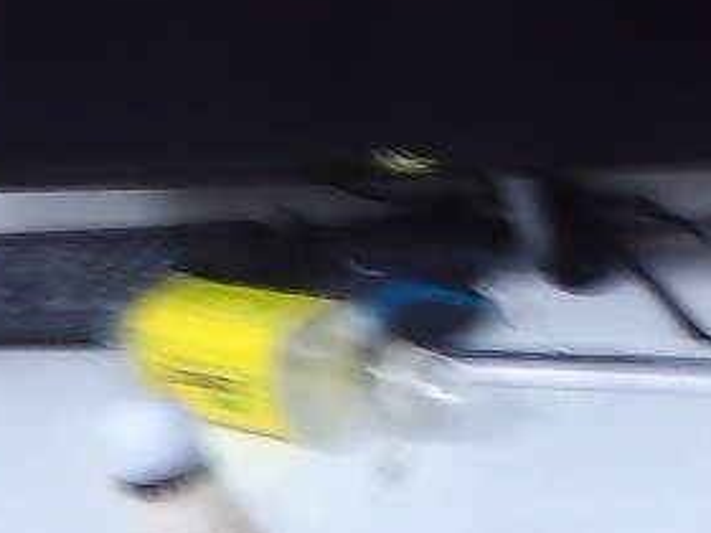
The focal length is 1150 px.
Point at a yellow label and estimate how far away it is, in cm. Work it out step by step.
Position in the image: (204, 338)
Endpoints: (207, 416), (233, 284)
Size in the image = sqrt((233 - 207)^2 + (416 - 284)^2) = 135 px
Real size ≈ 6.1 cm
Depth = focal length * real size / size in the image = 1150 * 6.1 / 135 = 52.0 cm
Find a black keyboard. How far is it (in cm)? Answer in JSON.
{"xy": [36, 288], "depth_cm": 65.0}
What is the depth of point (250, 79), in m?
0.565
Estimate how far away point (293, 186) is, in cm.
69.7
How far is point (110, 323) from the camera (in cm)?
61.2
